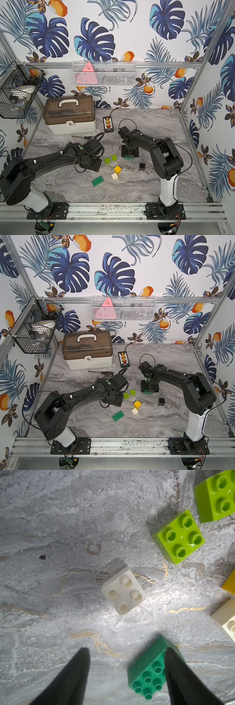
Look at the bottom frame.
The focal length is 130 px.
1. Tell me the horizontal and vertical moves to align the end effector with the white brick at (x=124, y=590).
0.3 cm left, then 2.9 cm up.
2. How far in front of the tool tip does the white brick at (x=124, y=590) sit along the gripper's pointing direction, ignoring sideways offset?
4.1 cm.
